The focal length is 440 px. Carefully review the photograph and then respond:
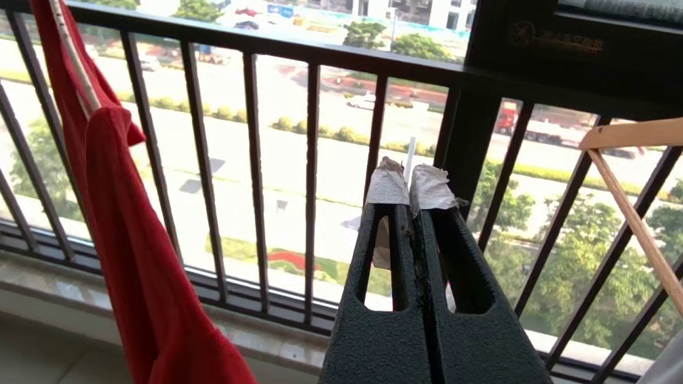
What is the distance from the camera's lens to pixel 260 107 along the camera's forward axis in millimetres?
888

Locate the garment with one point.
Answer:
(157, 300)

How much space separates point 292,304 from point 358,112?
0.59 metres

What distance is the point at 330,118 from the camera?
0.86 meters

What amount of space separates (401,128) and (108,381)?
50.69 inches

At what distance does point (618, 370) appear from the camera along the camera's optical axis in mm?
979

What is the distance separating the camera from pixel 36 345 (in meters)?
1.56

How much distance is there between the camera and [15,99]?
1.09 m

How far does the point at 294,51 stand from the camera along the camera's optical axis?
76.4 centimetres

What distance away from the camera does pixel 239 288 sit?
3.957 ft

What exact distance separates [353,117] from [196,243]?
559 mm

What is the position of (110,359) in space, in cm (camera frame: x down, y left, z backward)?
(56.0, 77.1, -152.9)

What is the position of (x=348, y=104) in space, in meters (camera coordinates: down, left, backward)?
(-0.165, -0.015, -0.835)

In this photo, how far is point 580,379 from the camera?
101.2 centimetres
